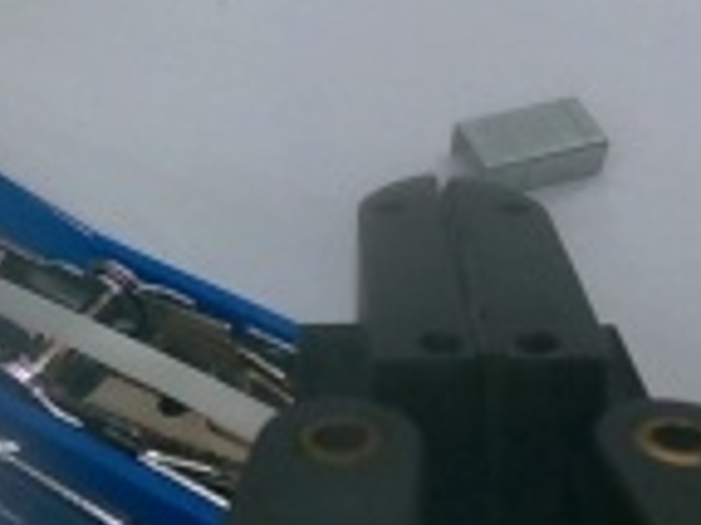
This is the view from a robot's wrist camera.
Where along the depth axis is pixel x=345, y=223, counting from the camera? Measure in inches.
About 6.9 in from the camera.

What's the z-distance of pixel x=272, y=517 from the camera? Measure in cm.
It's roughly 6.3 cm from the lens.

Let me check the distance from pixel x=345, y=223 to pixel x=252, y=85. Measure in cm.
Somewhere around 3.9 cm.

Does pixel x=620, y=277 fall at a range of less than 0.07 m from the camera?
No.

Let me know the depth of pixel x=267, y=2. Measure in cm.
Maybe 21.5 cm.

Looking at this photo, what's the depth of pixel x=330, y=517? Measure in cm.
Pixel x=330, y=517 sits about 6.3 cm away.

